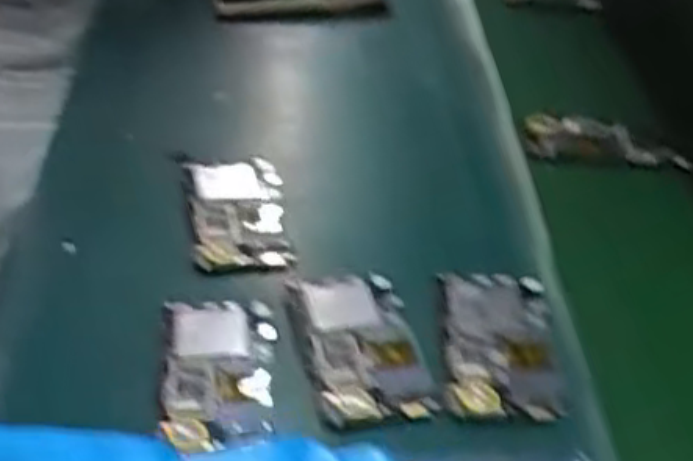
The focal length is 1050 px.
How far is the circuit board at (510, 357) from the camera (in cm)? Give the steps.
Endpoints: (501, 273), (501, 420)
Real size ≈ 8.7 cm
Apparent size = 420 − 273 = 147 px
Distance from the camera = focal length × real size ÷ apparent size = 1050 × 8.7 ÷ 147 = 62.1 cm
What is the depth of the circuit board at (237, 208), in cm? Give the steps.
Endpoints: (238, 160), (237, 271)
Real size ≈ 7.7 cm
Apparent size = √((238 − 237)² + (271 − 160)²) = 111 px
Distance from the camera = focal length × real size ÷ apparent size = 1050 × 7.7 ÷ 111 = 72.8 cm
